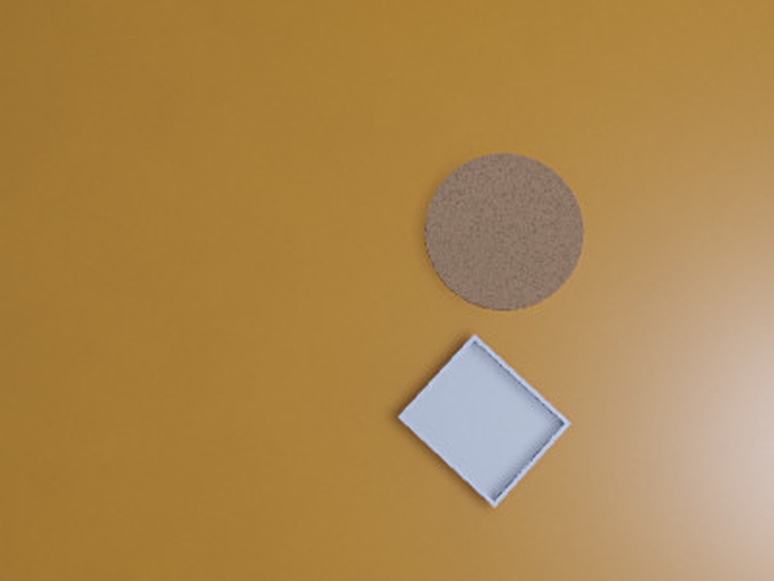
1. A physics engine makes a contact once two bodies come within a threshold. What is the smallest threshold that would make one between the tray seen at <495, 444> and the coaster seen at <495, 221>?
0.019 m
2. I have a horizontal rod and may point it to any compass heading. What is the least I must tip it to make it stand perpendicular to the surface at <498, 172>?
90°
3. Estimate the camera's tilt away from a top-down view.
7°
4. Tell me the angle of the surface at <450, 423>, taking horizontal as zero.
0°
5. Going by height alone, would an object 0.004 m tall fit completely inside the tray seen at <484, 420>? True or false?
True
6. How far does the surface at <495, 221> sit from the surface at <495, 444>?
0.140 m
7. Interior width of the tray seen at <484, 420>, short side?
0.064 m
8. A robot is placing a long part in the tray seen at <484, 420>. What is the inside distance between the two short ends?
0.075 m
